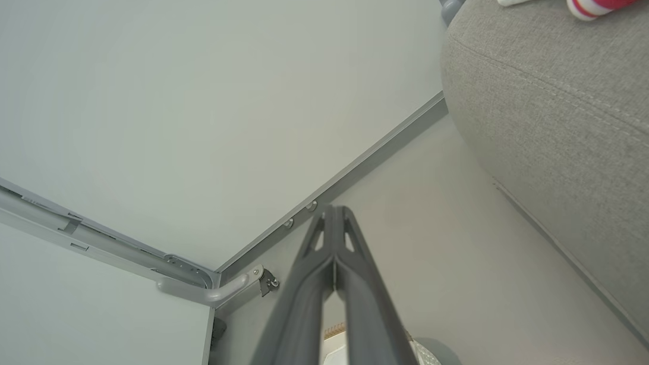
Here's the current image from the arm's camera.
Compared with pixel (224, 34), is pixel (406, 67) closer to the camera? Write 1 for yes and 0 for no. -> 0
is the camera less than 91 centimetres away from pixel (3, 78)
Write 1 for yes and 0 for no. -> 1
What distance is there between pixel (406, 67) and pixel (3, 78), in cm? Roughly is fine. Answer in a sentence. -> It's about 79 centimetres.
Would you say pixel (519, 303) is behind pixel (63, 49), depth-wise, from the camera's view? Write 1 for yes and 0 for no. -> 0
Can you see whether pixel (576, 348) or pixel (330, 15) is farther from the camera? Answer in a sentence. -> Pixel (330, 15) lies farther out.
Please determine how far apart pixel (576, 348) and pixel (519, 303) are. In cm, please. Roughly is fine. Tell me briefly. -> Straight line: 8 centimetres.
